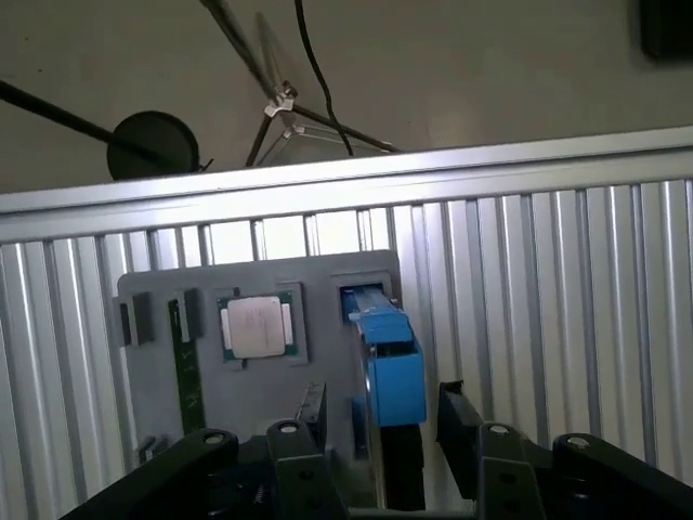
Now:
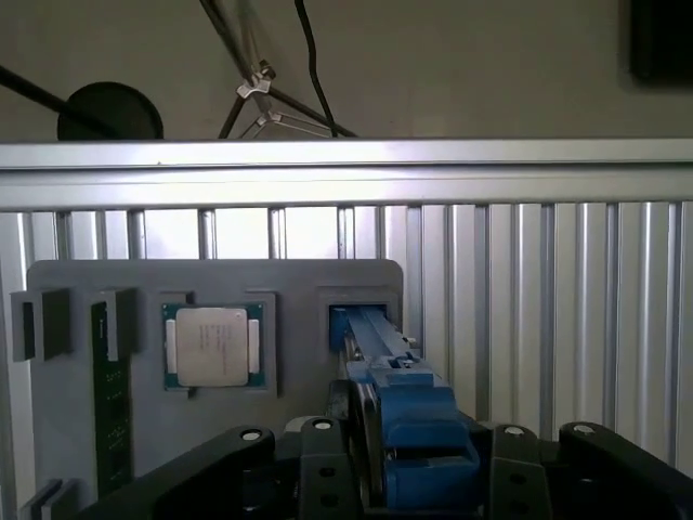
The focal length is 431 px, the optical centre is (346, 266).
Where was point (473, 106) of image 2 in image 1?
[487, 102]
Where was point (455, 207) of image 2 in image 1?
[450, 203]
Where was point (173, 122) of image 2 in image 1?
[207, 142]
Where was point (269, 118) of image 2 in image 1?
[293, 131]
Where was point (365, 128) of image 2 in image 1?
[383, 132]
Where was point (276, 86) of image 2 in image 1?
[299, 103]
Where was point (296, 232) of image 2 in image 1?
[325, 232]
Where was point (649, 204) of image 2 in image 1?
[616, 188]
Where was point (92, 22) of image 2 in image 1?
[130, 58]
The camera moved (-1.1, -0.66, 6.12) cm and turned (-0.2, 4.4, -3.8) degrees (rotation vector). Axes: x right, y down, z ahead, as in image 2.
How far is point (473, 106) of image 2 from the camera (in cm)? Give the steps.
Match in image 1: (487, 102)
Lens distortion: small
With the camera's turn undone = (487, 102) rotated by (0.2, -4.4, 3.8) degrees = (462, 112)
Shift in x = 462 - 473 = -11 px
Pixels from centre = 462 - 346 = 116 px
Depth = (focal length * move right - pixels from centre * move ahead) / shift = (431 * (-1.1) - 116 * 6.12) / (-11) = (-474.1 - 709.92) / (-11) = -1184.02 / (-11) = 107.6 cm
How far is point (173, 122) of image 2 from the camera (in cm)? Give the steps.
Match in image 1: (207, 142)
Lens distortion: small
With the camera's turn undone = (207, 142) rotated by (0.2, -4.4, 3.8) degrees = (178, 127)
Shift in x = 178 - 173 = 5 px, too small to triangulate
Depth by eye: about 103.7 cm
